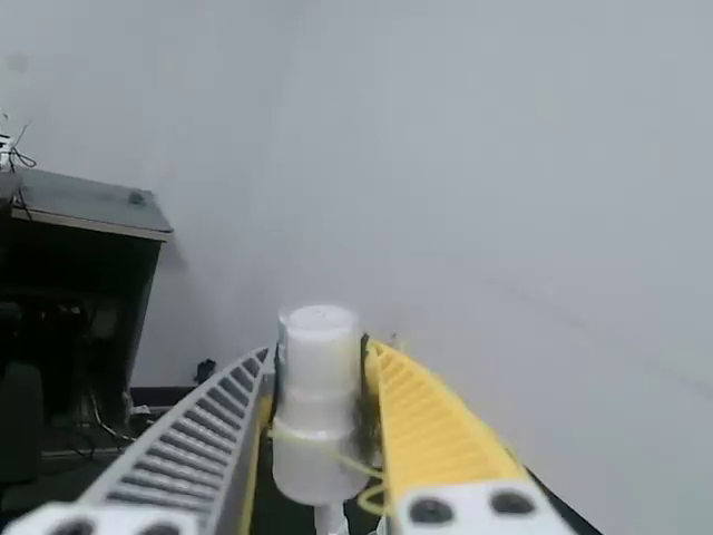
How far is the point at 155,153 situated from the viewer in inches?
67.44

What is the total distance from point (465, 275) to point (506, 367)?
182mm

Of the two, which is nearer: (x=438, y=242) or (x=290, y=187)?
(x=438, y=242)

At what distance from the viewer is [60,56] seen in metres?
1.541

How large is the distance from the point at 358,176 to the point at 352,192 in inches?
1.64

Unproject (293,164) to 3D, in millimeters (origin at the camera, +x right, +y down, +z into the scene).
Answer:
(-189, -317, 1542)

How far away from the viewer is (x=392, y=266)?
1108mm

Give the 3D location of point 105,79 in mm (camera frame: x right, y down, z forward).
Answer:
(-792, -596, 1601)

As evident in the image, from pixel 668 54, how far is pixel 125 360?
6.161 ft

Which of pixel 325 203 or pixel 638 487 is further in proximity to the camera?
pixel 325 203

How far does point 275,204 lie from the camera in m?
1.628

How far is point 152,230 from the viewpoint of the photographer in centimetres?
170.0

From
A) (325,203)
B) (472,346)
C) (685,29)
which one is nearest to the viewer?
(685,29)

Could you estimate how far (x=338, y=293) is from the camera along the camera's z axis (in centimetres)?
128.8

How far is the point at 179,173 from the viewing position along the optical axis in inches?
68.65

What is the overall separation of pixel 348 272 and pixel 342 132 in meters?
0.371

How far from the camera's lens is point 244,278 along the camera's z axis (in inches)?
71.11

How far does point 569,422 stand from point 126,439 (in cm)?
150.9

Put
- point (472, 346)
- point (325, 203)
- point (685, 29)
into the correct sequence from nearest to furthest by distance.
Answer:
point (685, 29), point (472, 346), point (325, 203)

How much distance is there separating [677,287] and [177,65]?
1566 mm

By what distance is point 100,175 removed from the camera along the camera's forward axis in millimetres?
1688

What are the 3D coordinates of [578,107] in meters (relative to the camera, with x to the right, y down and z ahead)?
(0.334, -0.239, 0.755)
